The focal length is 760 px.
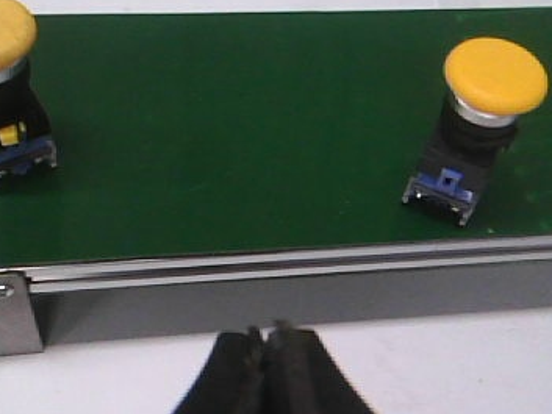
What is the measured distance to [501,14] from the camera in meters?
0.420

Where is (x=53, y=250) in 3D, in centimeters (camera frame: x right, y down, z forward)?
(-8.9, 1.8, 30.6)

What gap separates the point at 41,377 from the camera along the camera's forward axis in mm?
348

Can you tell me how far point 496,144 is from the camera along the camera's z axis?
0.306 meters

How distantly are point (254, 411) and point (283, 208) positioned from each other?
0.778ft

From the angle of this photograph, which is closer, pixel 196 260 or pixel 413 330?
pixel 196 260

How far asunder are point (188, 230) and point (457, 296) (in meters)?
0.156

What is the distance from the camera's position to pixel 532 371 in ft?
1.235

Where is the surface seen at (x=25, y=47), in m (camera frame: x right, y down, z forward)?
(-0.090, -0.058, 0.276)

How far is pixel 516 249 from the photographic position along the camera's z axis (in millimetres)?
343

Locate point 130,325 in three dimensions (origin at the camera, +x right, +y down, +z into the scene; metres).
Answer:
(-0.070, 0.057, 0.368)

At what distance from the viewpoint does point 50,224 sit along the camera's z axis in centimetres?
31.3

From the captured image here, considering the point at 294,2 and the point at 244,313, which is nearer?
the point at 244,313

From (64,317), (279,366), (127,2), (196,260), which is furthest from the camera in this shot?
(127,2)

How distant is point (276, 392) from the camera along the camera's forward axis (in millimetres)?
105

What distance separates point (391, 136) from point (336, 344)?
104 millimetres

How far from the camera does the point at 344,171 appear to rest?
345 millimetres

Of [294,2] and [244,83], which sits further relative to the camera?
[294,2]

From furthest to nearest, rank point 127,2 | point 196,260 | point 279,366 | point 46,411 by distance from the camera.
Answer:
1. point 127,2
2. point 46,411
3. point 196,260
4. point 279,366

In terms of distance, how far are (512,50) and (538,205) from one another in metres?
0.078

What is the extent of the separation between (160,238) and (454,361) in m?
0.160

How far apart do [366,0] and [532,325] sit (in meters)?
0.252

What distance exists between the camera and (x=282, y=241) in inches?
12.59
